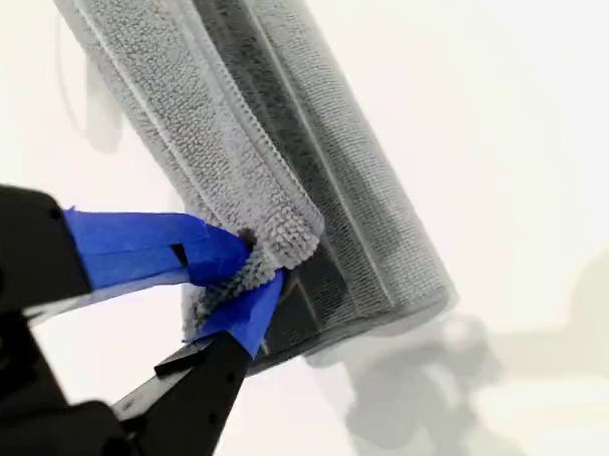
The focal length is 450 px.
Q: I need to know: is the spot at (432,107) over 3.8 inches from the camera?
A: Yes.
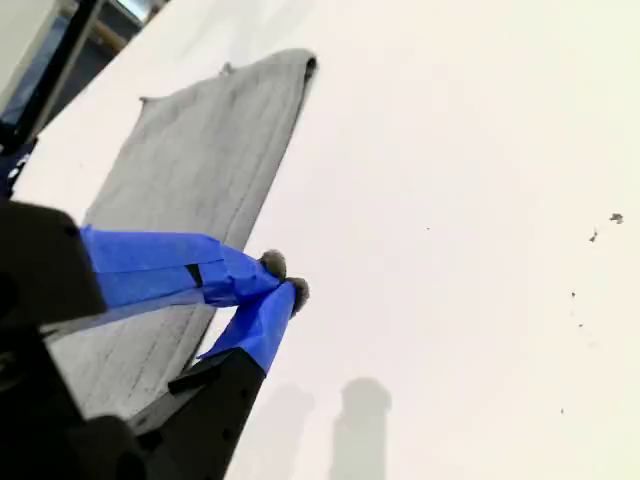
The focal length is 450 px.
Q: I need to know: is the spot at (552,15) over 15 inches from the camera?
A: No.
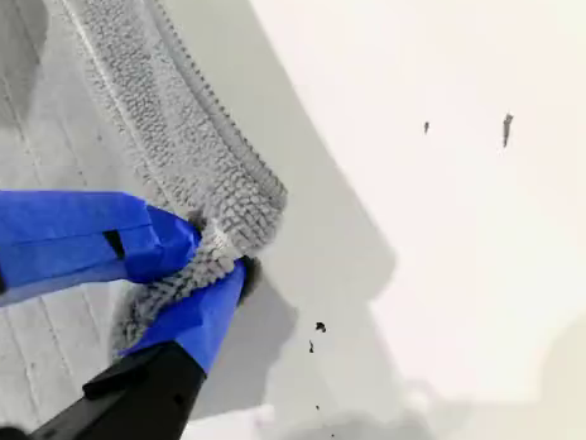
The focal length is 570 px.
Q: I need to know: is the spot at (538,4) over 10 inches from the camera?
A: No.
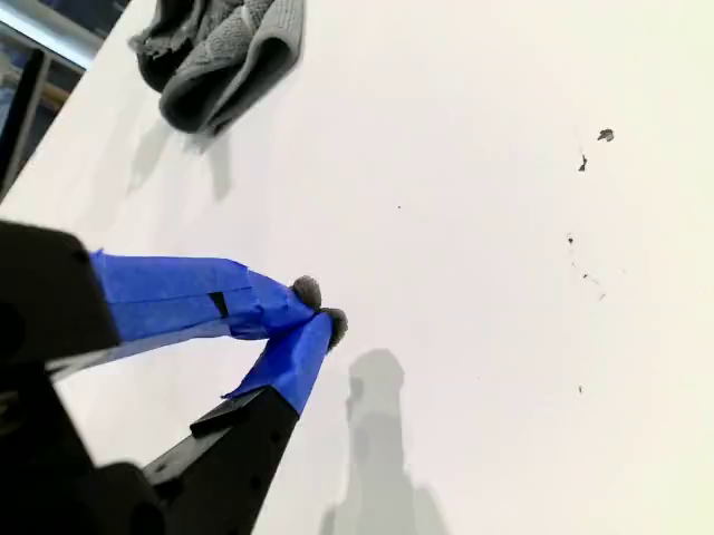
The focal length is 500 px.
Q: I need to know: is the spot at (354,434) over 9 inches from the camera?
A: No.
